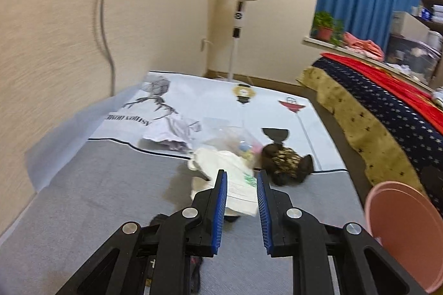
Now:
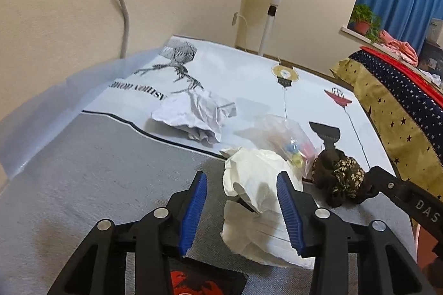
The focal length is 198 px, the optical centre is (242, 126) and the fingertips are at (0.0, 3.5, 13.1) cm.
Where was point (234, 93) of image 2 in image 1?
[201, 113]
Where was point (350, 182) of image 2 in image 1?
[288, 165]
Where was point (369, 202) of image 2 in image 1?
[313, 181]
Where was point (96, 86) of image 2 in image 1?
[96, 120]
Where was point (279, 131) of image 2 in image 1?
[233, 137]
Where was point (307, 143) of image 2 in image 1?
[255, 143]
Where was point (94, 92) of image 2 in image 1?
[95, 124]
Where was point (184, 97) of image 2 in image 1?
[163, 121]
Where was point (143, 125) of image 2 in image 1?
[136, 144]
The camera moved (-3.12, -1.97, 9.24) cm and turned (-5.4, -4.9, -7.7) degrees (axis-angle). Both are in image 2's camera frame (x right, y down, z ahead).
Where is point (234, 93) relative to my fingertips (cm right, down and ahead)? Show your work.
Match in image 1: (201, 113)
Lens distortion: small
With the camera's turn undone = (201, 113) rotated by (5.4, 4.9, 7.7) degrees = (221, 90)
Disparity in x = 221 - 234 = -13 px
Pixels from centre = 221 - 242 = -21 px
Depth = (focal length * move right - pixels from centre * move ahead) / disparity = (198 * (-3.12) - (-21) * 9.24) / (-13) = (-617.76 - (-194.04)) / (-13) = -423.72 / (-13) = 32.6 cm
Right of the camera: about -1.4 cm
Down from the camera: about -5.6 cm
From the fingertips = (right, down, depth) - fingertips = (-1.4, -5.6, 32.6) - (0.0, 3.5, 13.1) = (-1.4, -9.1, 19.5) cm
Between the fingers? no
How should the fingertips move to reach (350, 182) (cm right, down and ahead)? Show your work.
Match in image 1: (288, 165)
Lens distortion: too large to triangulate
Estimated depth: about 18.0 cm
Right of the camera: about 11.4 cm
Down from the camera: about 5.9 cm
From the fingertips = (right, down, depth) - fingertips = (11.4, 5.9, 18.0) - (0.0, 3.5, 13.1) = (11.4, 2.4, 4.9) cm
Between the fingers? no
